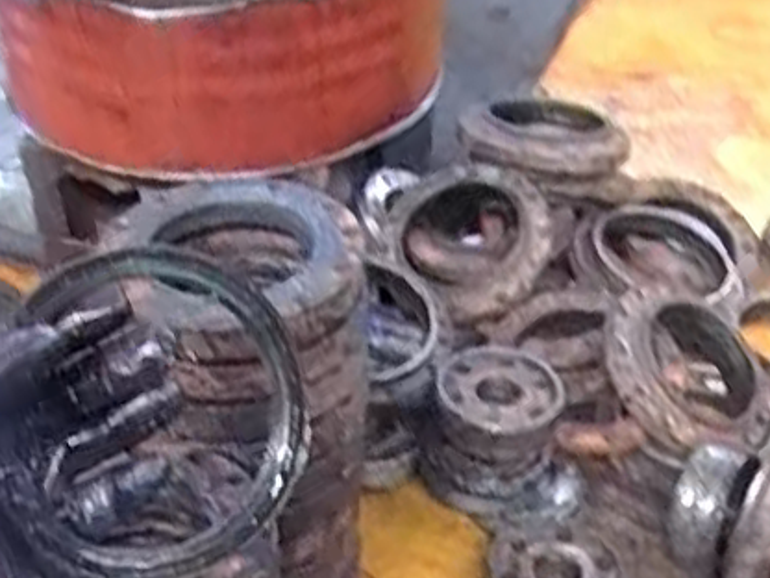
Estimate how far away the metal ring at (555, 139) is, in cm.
128.7
